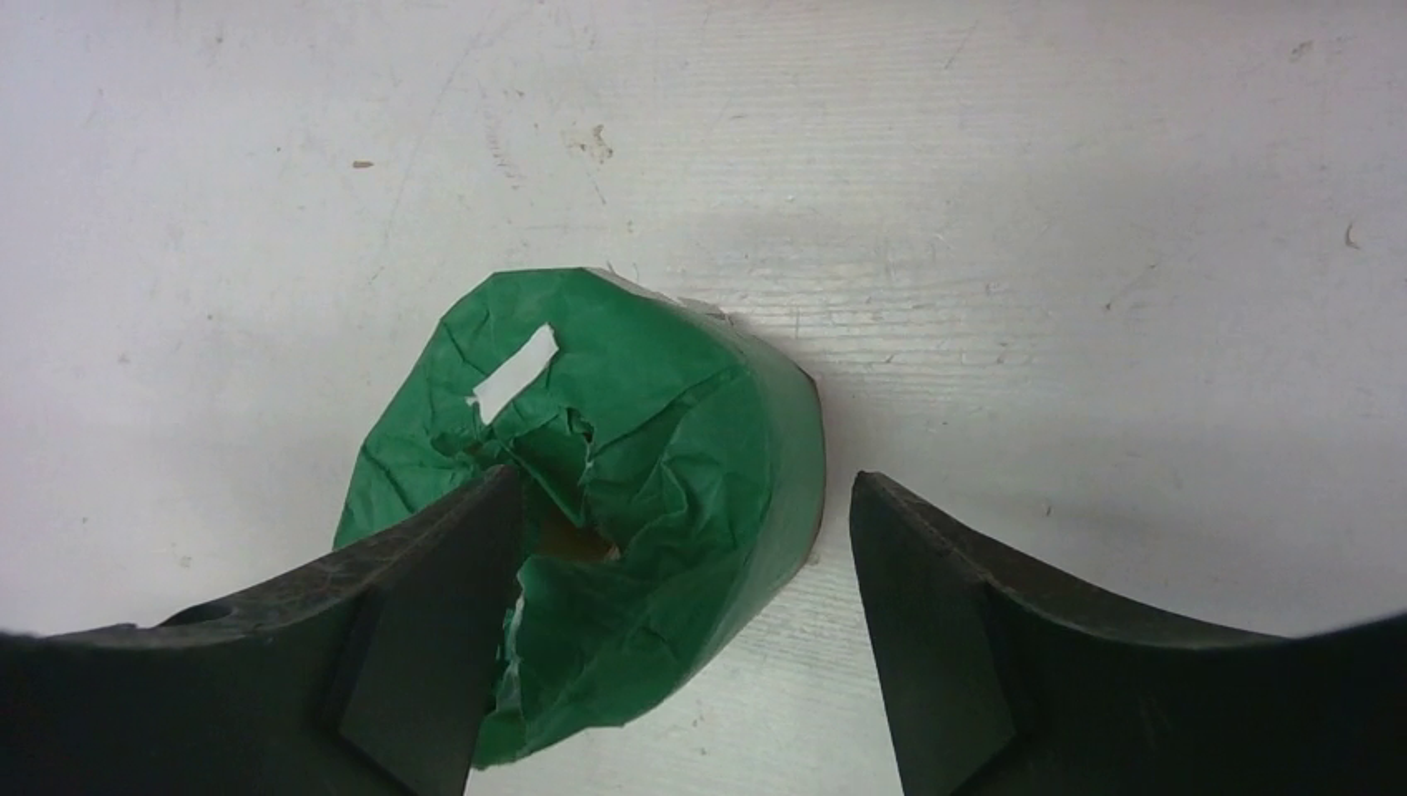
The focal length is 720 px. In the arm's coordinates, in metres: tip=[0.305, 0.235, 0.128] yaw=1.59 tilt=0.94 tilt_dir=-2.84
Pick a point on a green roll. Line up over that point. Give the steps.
Green roll: at (588, 385)
Where the gripper would land: (683, 485)
Gap right in the picture: about -0.025 m
Gap up in the picture: about 0.020 m
Picture right, in the arm's axes = (cos(yaw), sin(yaw)) = (cos(1.59), sin(1.59)) = (-0.019, 1.000)
Picture up, in the arm's axes = (-sin(yaw), cos(yaw)) = (-1.000, -0.019)
Move = gap right * picture right + gap up * picture up = -0.025 * (-0.019, 1.000) + 0.020 * (-1.000, -0.019) = (-0.020, -0.025) m
New position = tip + move = (0.305, 0.235) + (-0.020, -0.025) = (0.285, 0.210) m
Length of the move = sqrt((-0.020)^2 + (-0.025)^2) = 0.032 m
Already lined up (within 0.02 m)? 0.032 >= 0.02, so no
